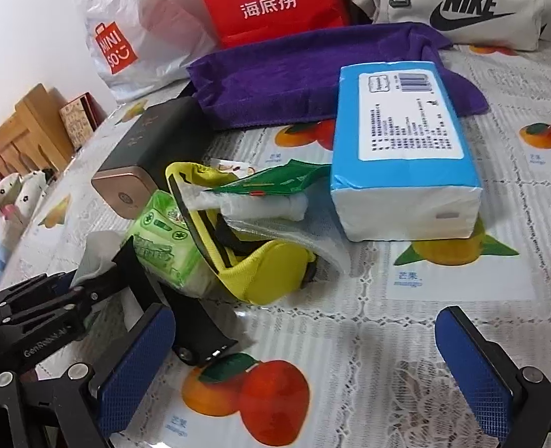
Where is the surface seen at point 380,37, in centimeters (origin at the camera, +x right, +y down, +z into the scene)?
(15.1, -28.1, 37.8)

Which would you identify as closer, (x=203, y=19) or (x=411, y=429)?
(x=411, y=429)

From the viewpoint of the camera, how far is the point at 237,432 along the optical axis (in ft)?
0.490

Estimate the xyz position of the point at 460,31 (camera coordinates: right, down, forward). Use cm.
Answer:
(26.9, -29.1, 32.9)

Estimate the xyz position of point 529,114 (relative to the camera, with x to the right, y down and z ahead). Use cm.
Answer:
(26.6, -11.6, 22.5)

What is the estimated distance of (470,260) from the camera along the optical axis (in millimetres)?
167

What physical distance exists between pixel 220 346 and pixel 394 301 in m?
0.110

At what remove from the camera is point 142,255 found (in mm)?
186

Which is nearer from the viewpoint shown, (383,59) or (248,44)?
(383,59)

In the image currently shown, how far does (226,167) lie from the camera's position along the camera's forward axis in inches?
11.76

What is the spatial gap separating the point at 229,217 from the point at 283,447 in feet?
0.438

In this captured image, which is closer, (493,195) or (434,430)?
(434,430)

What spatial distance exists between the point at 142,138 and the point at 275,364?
23.5cm

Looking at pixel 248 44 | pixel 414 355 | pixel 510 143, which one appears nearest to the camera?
pixel 414 355

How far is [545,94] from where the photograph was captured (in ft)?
0.779

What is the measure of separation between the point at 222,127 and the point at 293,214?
197 mm

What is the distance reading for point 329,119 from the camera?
300 millimetres

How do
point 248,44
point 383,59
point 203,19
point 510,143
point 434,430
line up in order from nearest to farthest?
1. point 434,430
2. point 510,143
3. point 383,59
4. point 248,44
5. point 203,19

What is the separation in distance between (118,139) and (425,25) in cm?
51.4

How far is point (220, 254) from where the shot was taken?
0.158 m

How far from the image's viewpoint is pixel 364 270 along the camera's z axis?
7.45 inches

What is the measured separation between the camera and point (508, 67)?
28.8cm

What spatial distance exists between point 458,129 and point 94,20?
23.20 inches
